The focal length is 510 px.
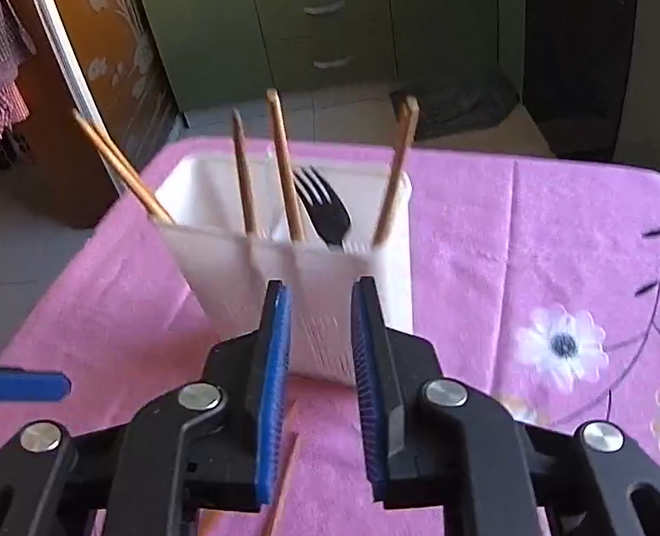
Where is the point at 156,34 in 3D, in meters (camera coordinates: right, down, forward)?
(-0.638, -0.831, 1.648)

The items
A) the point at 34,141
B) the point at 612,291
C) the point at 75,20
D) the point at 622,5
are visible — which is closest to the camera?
the point at 612,291

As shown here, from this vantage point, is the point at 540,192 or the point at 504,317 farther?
the point at 540,192

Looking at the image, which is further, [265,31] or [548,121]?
[265,31]

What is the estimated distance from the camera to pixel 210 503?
7.0 centimetres

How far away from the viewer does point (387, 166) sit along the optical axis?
0.907ft

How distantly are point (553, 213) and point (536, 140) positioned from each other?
1313 millimetres

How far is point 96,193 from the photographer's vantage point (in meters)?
1.493

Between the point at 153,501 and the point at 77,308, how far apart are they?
0.451m

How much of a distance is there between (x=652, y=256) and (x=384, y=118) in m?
1.554

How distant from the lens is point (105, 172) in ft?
4.621

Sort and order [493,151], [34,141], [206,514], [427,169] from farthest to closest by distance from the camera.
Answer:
[493,151] → [34,141] → [427,169] → [206,514]

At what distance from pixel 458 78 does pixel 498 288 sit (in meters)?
1.668

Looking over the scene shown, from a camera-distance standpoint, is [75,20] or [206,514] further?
[75,20]

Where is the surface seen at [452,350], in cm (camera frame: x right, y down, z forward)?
(9.0, 6.3, 37.1)

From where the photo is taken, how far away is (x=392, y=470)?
71mm

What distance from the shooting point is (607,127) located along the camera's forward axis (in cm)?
103.9

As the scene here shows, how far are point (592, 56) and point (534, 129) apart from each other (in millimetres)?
623

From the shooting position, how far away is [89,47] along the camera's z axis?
1.251 meters

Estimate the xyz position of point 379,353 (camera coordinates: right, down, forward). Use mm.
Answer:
(9, 16, 94)

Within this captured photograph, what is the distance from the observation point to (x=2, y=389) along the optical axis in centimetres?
21.3

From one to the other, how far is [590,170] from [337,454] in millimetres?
365

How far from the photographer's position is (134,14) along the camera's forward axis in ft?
5.087
